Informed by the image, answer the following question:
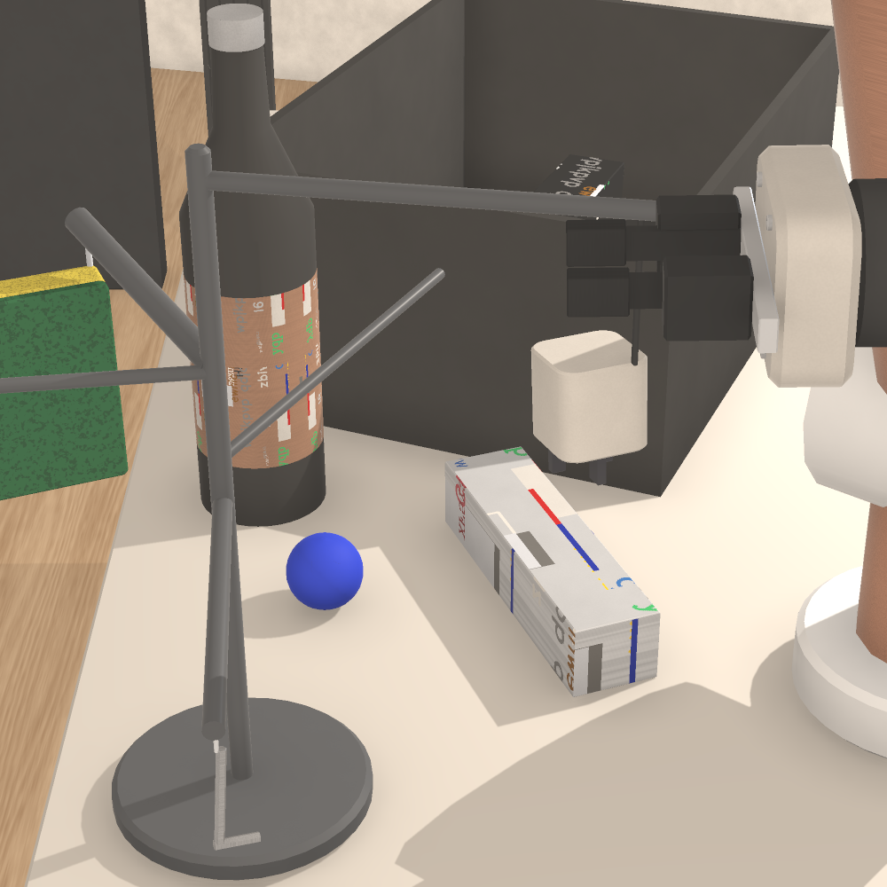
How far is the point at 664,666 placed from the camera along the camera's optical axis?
1076 mm

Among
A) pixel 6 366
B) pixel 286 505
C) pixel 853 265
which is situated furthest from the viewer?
pixel 286 505

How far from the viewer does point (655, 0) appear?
4.028m

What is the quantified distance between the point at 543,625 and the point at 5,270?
8.161 feet

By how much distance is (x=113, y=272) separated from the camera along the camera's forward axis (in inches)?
35.36

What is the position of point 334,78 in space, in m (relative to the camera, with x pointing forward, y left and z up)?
(1.372, 0.074, 0.247)

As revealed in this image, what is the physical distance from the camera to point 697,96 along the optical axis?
1520mm

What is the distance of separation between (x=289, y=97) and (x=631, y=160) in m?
2.743

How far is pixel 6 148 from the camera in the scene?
129.66 inches

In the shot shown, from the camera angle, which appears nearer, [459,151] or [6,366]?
[6,366]

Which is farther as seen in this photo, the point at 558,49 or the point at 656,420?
the point at 558,49

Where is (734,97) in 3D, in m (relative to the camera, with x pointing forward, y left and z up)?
(1.508, -0.217, 0.258)

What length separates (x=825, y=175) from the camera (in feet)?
2.064

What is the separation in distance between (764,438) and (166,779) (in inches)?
19.15

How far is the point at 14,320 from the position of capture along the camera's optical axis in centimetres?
90.0

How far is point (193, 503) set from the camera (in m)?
1.222

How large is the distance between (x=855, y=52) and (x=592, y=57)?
756 millimetres
